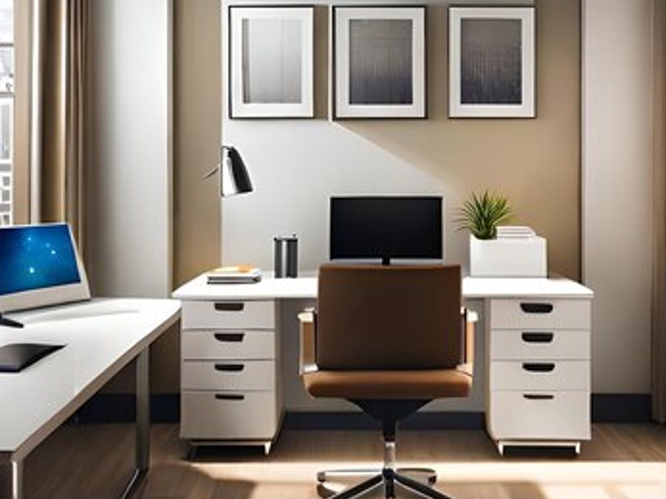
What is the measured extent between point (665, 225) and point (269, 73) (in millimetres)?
1988

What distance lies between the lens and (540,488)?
3.20 m

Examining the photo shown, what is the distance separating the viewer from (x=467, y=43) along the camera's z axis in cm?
395

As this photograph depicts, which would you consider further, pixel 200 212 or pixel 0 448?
pixel 200 212

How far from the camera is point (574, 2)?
3955 millimetres

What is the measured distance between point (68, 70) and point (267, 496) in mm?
1987

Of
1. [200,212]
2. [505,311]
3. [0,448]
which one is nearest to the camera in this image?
[0,448]

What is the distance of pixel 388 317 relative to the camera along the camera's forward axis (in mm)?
2715

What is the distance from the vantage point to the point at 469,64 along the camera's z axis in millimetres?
3963

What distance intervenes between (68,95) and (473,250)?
74.9 inches

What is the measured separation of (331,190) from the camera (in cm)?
407

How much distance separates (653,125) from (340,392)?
7.02 ft

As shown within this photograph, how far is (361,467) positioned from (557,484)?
29.9 inches

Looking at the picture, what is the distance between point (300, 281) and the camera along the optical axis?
150 inches

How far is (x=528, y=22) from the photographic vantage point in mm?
3917

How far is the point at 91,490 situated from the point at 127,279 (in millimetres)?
1090

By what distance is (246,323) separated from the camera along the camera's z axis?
3.55 m

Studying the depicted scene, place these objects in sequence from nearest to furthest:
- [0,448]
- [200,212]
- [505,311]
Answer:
[0,448], [505,311], [200,212]

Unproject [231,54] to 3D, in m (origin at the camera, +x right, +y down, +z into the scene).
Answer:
(-0.48, -0.93, 4.04)

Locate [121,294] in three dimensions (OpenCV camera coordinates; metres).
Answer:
(-0.99, 0.21, 4.10)

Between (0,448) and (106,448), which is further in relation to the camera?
(106,448)

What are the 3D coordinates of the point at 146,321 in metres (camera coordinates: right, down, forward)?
(-0.61, 0.24, 2.90)

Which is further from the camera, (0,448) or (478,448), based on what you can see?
(478,448)
